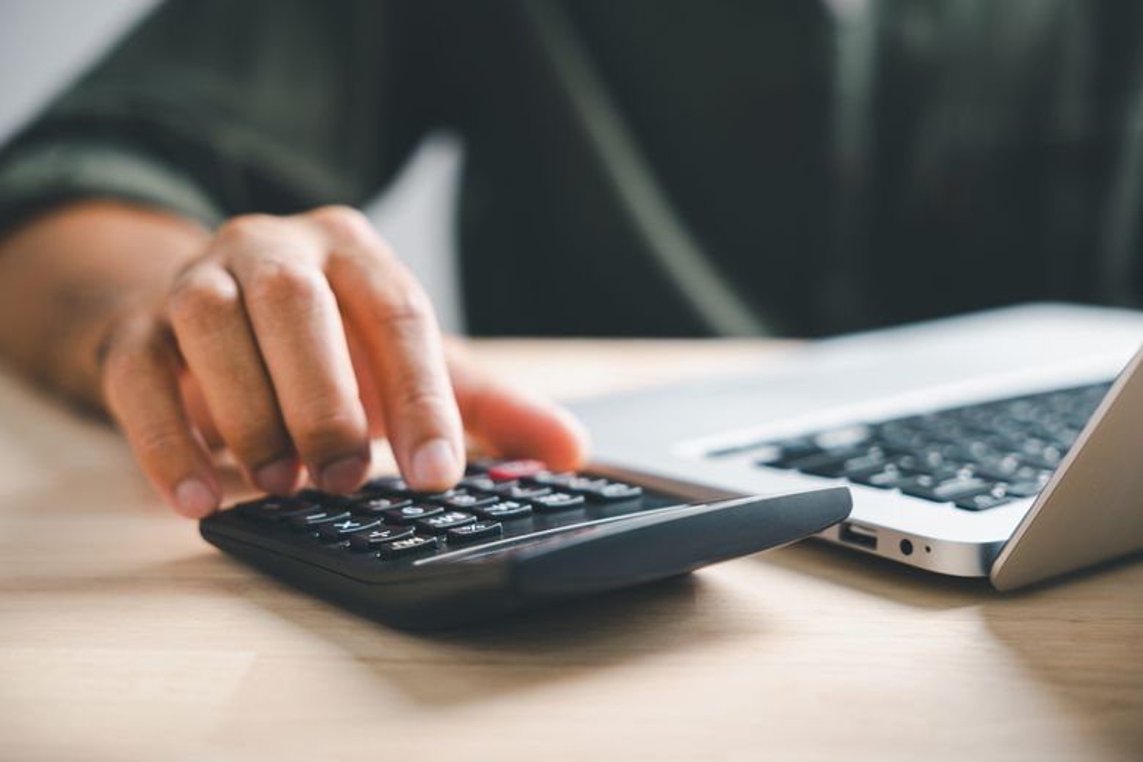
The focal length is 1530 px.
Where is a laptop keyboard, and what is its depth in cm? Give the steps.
Pixel: (948, 449)
Endpoints: (711, 455), (1077, 434)
Apparent size = √((1077 − 711)² + (455 − 434)²) = 367 px
True size ≈ 11.9 cm
Depth = focal length × true size / apparent size = 1530 × 11.9 / 367 = 49.6 cm
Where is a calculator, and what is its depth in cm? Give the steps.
Pixel: (503, 539)
Endpoints: (208, 539), (846, 513)
Apparent size = √((846 − 208)² + (539 − 513)²) = 639 px
True size ≈ 16.9 cm
Depth = focal length × true size / apparent size = 1530 × 16.9 / 639 = 40.5 cm
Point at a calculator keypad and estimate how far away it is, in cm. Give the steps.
Pixel: (452, 509)
Endpoints: (241, 513), (676, 500)
Apparent size = √((676 − 241)² + (513 − 500)²) = 435 px
True size ≈ 12.5 cm
Depth = focal length × true size / apparent size = 1530 × 12.5 / 435 = 44.0 cm
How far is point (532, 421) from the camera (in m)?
0.533
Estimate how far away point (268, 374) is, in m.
0.507
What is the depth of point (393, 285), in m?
0.519
